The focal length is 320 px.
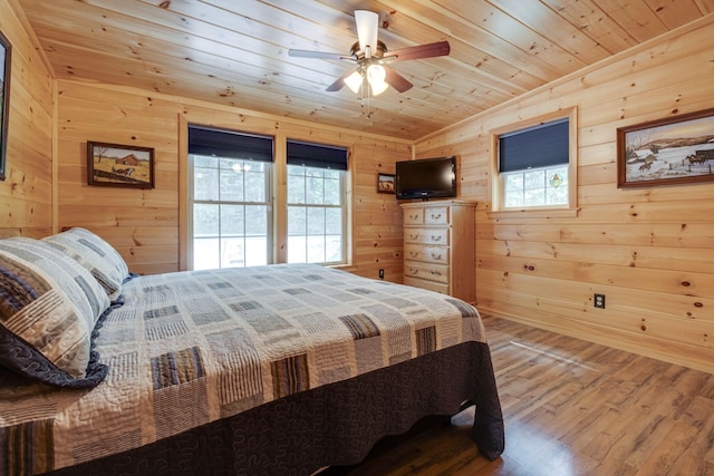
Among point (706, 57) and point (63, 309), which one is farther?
point (706, 57)

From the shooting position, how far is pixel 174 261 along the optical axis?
10.1ft

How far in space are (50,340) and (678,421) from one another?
2.64m

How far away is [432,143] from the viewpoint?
14.2ft

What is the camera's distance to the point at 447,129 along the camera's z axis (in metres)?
4.06

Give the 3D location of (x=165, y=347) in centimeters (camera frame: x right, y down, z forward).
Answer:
(-57, 33, 95)

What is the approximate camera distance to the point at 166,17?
1962 mm

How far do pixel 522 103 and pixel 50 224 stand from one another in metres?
4.41

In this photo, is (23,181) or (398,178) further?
(398,178)

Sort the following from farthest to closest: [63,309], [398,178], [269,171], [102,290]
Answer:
[398,178] > [269,171] > [102,290] > [63,309]

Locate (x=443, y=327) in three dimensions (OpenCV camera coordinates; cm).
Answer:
(36, 38, 133)

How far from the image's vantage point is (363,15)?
5.69ft

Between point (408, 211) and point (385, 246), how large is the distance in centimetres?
64

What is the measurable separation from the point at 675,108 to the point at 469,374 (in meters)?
2.54

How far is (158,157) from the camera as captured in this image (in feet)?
9.74

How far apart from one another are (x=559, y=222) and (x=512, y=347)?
4.16 ft

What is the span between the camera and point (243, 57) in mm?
2410

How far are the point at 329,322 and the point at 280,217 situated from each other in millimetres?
2595

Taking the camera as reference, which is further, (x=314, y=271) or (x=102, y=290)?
(x=314, y=271)

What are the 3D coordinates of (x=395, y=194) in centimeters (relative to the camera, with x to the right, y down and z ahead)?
(54, -61, 442)

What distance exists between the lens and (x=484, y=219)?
3645mm

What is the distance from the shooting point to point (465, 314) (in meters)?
1.42

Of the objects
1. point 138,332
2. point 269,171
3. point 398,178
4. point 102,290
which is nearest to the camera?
point 138,332
